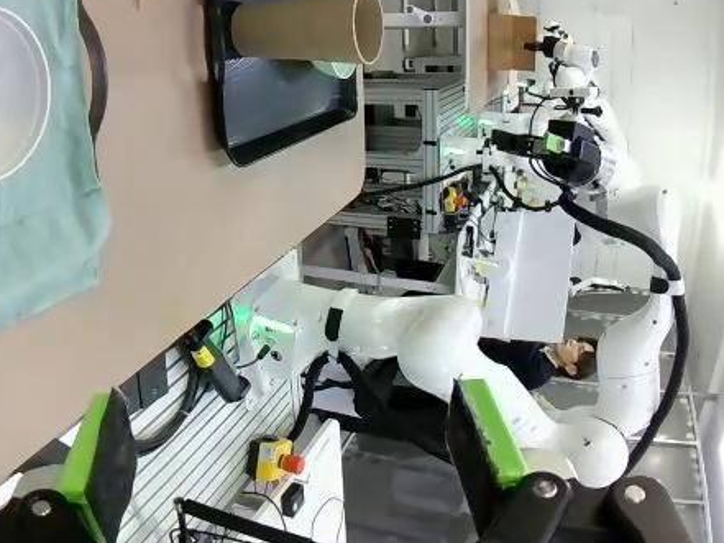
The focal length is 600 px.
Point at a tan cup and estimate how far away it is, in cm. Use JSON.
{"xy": [335, 25], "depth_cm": 58.6}
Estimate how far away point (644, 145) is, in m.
5.164
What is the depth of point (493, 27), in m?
2.538
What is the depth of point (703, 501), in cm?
339.2
